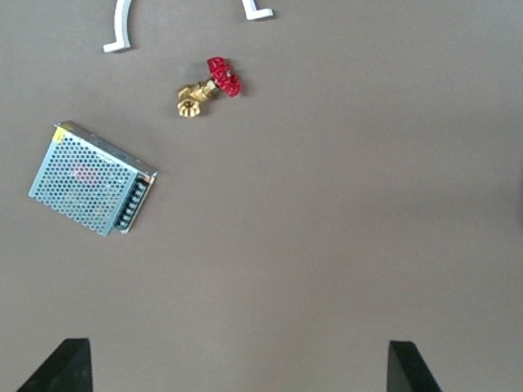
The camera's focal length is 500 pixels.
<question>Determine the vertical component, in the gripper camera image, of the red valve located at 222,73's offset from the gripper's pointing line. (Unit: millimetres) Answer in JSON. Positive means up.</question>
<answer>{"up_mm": 145}</answer>
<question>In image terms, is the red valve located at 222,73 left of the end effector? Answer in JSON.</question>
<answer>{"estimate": true}</answer>
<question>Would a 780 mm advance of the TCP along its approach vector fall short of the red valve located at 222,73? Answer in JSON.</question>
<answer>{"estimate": false}</answer>
